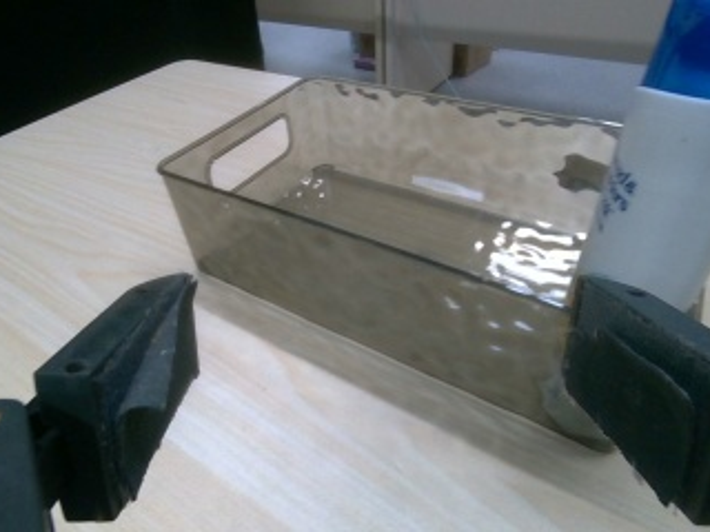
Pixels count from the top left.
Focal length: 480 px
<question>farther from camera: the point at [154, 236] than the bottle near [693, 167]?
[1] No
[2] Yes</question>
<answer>2</answer>
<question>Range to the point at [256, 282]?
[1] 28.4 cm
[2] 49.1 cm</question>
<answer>1</answer>
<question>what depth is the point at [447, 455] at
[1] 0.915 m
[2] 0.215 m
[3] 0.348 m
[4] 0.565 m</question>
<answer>2</answer>
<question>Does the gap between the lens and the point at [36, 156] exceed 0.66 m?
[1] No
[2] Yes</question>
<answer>1</answer>
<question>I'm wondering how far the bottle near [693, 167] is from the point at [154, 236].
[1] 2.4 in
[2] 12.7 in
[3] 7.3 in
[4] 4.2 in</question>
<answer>2</answer>
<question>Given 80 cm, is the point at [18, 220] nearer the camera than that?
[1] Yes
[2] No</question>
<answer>1</answer>
